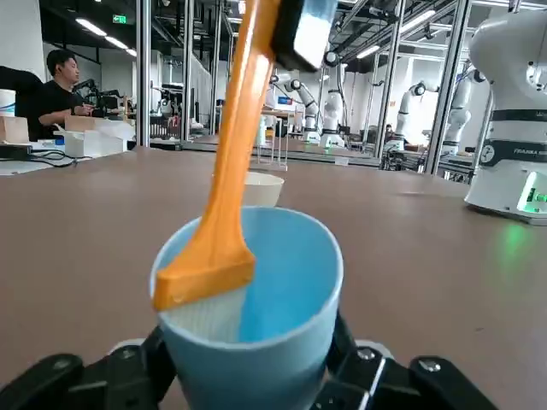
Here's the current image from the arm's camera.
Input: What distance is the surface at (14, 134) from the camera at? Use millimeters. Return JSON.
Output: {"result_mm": 1141}
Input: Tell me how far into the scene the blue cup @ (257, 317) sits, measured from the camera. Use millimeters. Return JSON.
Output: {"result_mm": 158}
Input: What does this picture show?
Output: It shows an orange brush in a light blue cup over a brown table, with white robot arms and a person in the background.
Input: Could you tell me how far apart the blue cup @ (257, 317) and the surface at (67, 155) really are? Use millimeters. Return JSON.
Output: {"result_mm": 998}
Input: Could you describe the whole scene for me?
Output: An orange brush with pale bristles is tilted into a light blue cup, with black gripper parts around the cup above a brown tabletop. Behind it, several white robot arms stand among metal frames in a workshop-like room. A person in dark clothing is at the left, near some boxes and cables.
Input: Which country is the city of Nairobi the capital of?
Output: Nairobi is the capital of Kenya.
